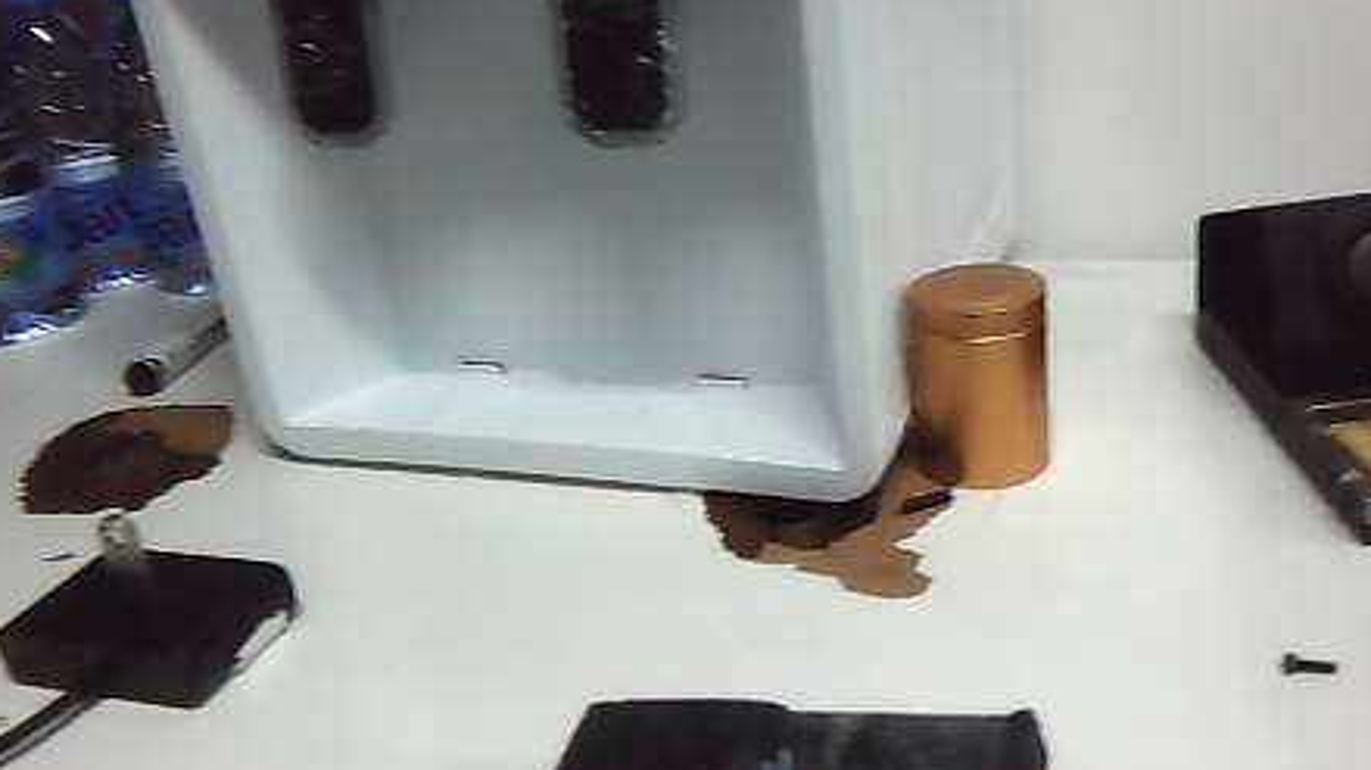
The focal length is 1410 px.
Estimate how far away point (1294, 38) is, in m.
0.616
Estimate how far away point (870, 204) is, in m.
0.432
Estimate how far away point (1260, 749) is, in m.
0.350
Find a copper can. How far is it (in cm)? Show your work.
Pixel: (976, 381)
Endpoints: (975, 266), (980, 487)
Apparent size = sqrt((980 - 975)^2 + (487 - 266)^2) = 221 px
Physical size: about 7.4 cm
Depth = focal length * physical size / apparent size = 1410 * 7.4 / 221 = 47.2 cm
